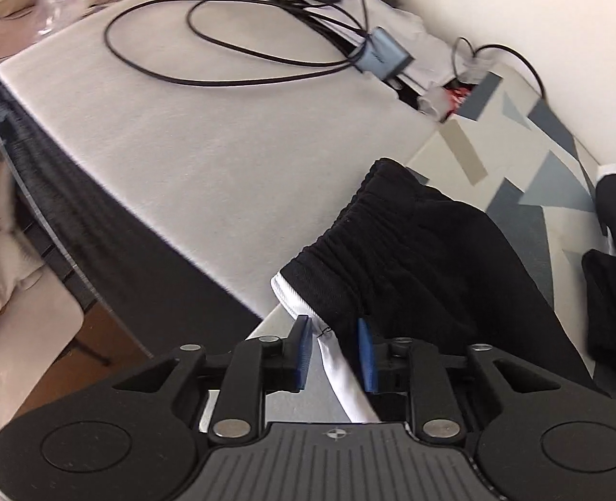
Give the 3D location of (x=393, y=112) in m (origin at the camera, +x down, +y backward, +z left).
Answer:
(-0.124, -0.298, -0.076)

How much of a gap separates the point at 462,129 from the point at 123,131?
12.56 inches

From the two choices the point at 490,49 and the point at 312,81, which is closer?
the point at 312,81

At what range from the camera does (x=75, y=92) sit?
20.8cm

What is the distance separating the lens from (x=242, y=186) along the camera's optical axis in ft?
0.69

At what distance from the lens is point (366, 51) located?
33.6cm

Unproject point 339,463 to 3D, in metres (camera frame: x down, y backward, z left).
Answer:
(0.036, -0.052, -0.005)

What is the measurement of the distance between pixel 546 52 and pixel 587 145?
0.16 meters

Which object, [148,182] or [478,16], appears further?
[478,16]

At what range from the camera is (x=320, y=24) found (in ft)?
1.14

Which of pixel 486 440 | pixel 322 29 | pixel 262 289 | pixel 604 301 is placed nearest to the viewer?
pixel 486 440

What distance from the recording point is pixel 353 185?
9.22 inches

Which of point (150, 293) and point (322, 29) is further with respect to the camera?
point (322, 29)

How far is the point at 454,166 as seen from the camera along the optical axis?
0.989 feet

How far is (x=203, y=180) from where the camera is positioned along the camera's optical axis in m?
0.21

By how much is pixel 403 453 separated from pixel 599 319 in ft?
1.02

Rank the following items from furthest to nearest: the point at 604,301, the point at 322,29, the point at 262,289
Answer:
the point at 322,29, the point at 604,301, the point at 262,289

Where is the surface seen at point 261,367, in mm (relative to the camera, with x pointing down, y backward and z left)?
(30, -88, 12)

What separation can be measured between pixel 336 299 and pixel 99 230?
169 mm

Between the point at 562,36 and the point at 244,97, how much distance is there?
0.44 meters

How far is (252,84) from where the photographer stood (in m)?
0.25

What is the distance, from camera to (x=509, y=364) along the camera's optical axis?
0.260 ft

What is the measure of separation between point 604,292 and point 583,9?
0.36 m
